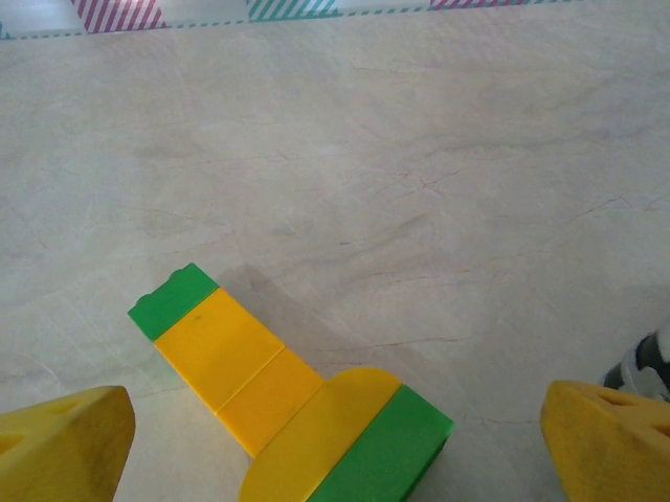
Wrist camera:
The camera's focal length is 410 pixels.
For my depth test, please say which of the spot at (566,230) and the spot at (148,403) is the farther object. the spot at (566,230)
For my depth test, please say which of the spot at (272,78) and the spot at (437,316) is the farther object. the spot at (272,78)
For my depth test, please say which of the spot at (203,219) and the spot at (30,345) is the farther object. the spot at (203,219)
